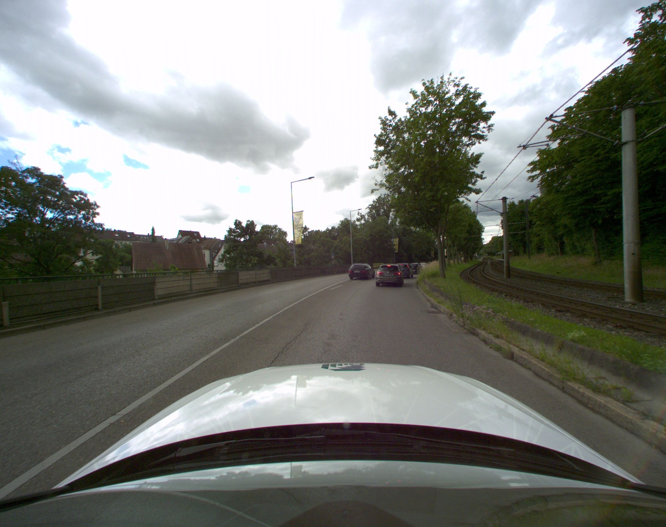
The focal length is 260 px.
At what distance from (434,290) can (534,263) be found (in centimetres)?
3108

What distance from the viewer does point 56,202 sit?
14739 mm

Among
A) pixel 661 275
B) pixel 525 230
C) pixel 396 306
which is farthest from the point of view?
pixel 525 230

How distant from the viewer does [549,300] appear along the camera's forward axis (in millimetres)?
10070

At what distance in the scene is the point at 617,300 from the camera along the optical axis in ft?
29.4

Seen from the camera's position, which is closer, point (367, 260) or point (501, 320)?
point (501, 320)

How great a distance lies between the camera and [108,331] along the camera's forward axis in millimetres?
6120

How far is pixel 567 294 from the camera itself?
11328 mm

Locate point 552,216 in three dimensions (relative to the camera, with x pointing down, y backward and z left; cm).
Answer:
(-570, -3163, -2706)

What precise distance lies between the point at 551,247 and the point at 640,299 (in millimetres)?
34996

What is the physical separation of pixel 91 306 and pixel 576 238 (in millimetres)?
40081

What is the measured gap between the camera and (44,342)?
5278 mm

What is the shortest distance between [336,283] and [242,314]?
1280cm

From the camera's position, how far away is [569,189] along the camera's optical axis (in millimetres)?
22722

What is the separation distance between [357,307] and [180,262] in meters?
49.6

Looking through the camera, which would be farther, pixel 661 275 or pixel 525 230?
pixel 525 230

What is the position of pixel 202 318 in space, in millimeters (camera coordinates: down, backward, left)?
(1531, -7507, 3664)

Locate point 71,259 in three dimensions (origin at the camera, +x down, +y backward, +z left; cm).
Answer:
(-23, -1534, 1489)

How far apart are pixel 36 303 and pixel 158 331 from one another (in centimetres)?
331

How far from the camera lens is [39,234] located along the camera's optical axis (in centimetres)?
1214

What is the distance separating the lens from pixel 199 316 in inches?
309

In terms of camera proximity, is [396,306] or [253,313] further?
[396,306]

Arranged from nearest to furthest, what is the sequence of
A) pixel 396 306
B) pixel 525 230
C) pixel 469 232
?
1. pixel 396 306
2. pixel 525 230
3. pixel 469 232
